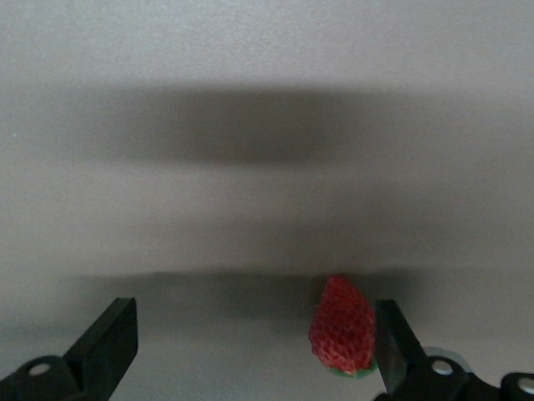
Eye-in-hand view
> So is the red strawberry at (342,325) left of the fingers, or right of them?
Right for the red strawberry at (342,325).
